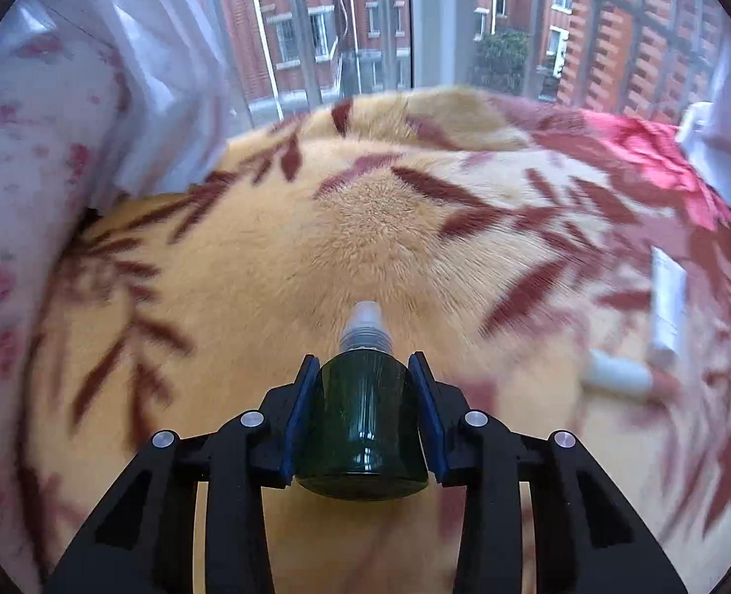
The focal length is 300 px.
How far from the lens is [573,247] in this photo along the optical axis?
16.7 cm

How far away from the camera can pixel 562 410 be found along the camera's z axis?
0.12m

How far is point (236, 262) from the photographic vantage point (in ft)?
0.58

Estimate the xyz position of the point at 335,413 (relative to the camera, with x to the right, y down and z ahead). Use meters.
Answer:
(-0.009, 0.037, 0.090)

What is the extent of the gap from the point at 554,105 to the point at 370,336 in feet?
1.19

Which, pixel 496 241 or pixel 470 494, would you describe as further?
pixel 496 241

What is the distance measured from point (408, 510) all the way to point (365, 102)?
300 mm

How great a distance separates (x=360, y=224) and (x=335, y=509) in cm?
15.5

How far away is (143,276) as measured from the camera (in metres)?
0.17

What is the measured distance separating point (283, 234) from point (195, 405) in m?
0.12

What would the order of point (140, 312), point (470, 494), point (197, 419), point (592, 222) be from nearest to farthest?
point (470, 494), point (197, 419), point (140, 312), point (592, 222)

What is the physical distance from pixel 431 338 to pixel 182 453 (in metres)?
0.12

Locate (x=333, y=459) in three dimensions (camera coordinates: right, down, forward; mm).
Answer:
(-9, 47, 78)

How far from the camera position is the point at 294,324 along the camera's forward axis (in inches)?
5.98

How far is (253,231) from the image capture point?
7.40 inches

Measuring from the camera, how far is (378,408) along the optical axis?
0.09m

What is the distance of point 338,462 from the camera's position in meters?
0.08

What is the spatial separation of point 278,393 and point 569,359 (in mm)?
140

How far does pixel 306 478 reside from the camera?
0.08m

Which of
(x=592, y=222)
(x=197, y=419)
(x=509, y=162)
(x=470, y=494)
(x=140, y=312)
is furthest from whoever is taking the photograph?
(x=509, y=162)

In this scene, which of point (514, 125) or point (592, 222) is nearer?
point (592, 222)

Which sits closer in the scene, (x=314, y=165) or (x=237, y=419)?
(x=237, y=419)

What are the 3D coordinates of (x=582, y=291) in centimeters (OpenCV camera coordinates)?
(13.2, -0.2, 15.0)
